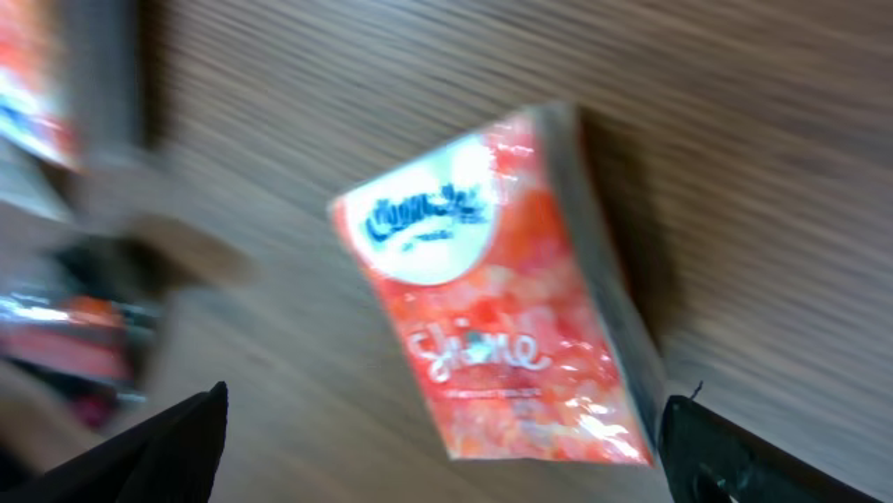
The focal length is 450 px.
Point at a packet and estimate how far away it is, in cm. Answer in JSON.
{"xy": [472, 232], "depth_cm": 8.5}
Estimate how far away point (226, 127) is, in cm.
14.4
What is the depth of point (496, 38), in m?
0.101
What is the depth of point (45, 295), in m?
0.164
